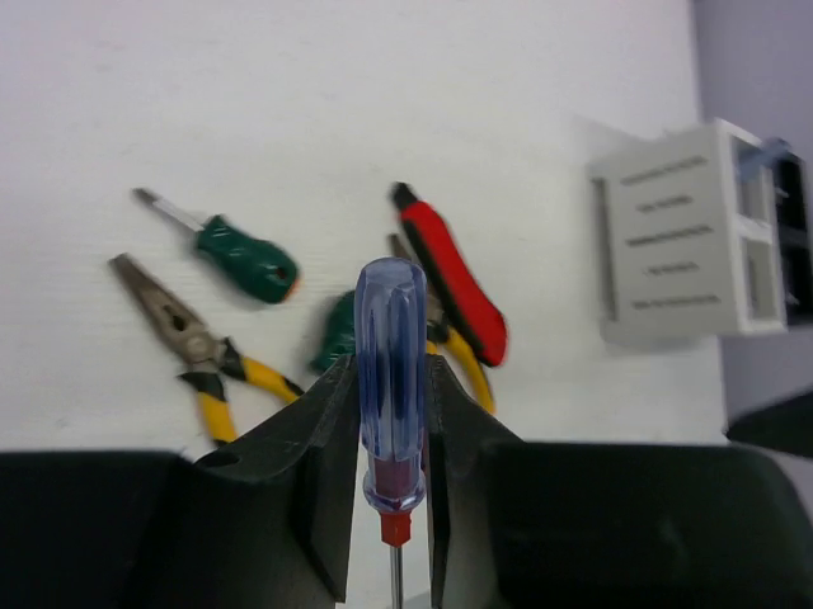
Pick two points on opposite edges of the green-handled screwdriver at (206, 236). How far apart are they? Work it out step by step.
Physical size ≈ 9.9 cm
Edges: (133, 193), (293, 288)
Size in the image = √((293 - 133)² + (288 - 193)²) = 186 px
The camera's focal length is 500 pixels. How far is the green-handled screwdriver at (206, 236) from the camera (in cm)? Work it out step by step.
Distance = focal length · physical size / size in the image = 500 · 9.9 / 186 = 26.6 cm
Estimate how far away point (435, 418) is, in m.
0.10
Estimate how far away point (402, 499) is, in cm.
15.7
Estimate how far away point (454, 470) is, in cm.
6.4
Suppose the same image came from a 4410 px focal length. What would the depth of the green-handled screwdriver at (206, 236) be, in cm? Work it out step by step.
Distance = focal length · physical size / size in the image = 4410 · 9.9 / 186 = 234.7 cm
